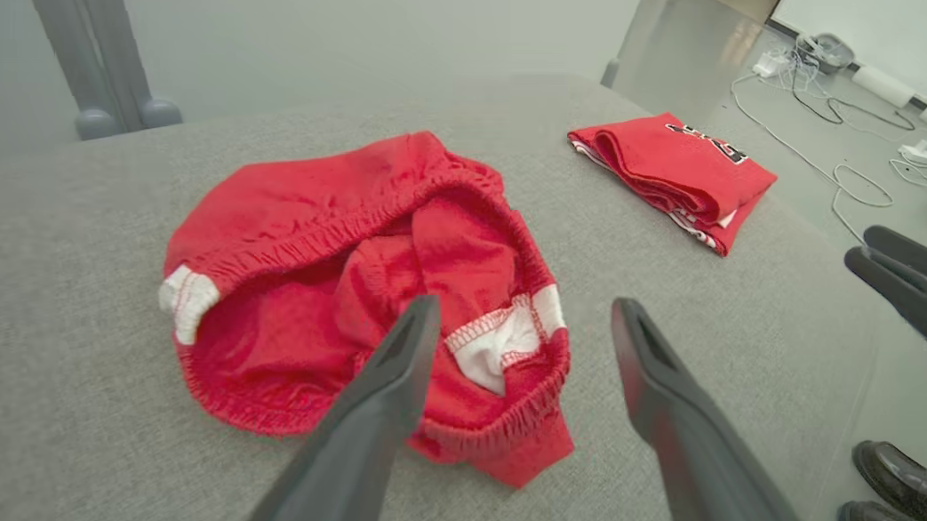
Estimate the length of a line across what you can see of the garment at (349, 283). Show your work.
True size: about 16.4 cm
Opposite edges: (168, 246), (565, 328)
Apparent size = sqrt((565 - 168)^2 + (328 - 246)^2) = 405 px
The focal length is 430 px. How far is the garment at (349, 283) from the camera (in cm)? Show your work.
Distance from the camera = focal length * true size / apparent size = 430 * 16.4 / 405 = 17.4 cm
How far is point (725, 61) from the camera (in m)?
2.209
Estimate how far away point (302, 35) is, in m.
0.574
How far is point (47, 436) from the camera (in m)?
0.156
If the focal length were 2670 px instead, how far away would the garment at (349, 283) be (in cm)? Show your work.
Distance from the camera = focal length * true size / apparent size = 2670 * 16.4 / 405 = 108.1 cm
